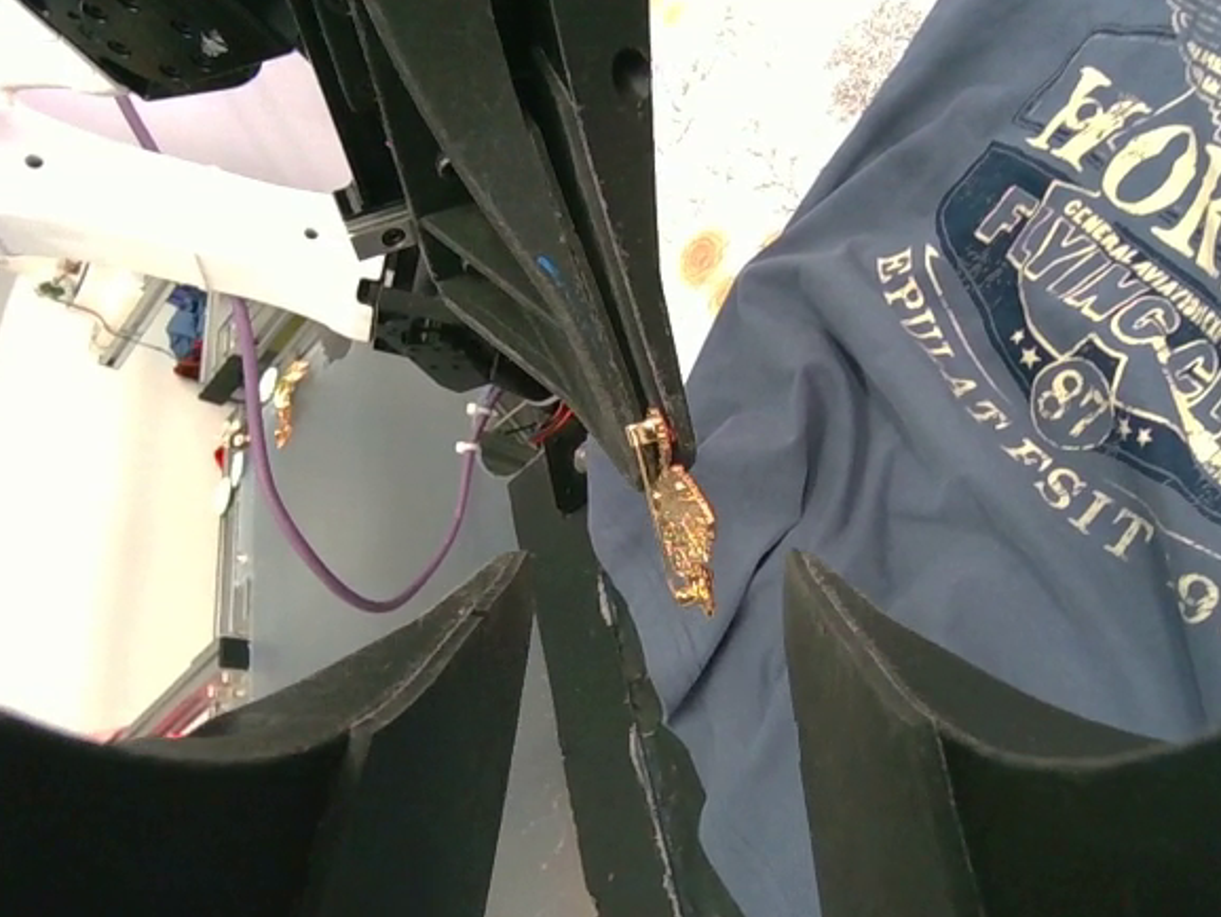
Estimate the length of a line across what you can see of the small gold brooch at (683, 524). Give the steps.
Physical size ≈ 4.4 cm
Endpoints: (651, 408), (709, 614)
Size in pixels = sqrt((709 - 651)^2 + (614 - 408)^2) = 214 px
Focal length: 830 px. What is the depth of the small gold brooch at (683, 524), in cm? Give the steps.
Distance from the camera = focal length * physical size / size in pixels = 830 * 4.4 / 214 = 17.1 cm
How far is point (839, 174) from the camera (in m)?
0.417
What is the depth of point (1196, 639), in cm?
25.7
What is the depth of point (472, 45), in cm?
14.5
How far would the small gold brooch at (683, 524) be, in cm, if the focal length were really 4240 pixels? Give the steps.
Distance from the camera = focal length * physical size / size in pixels = 4240 * 4.4 / 214 = 87.2 cm
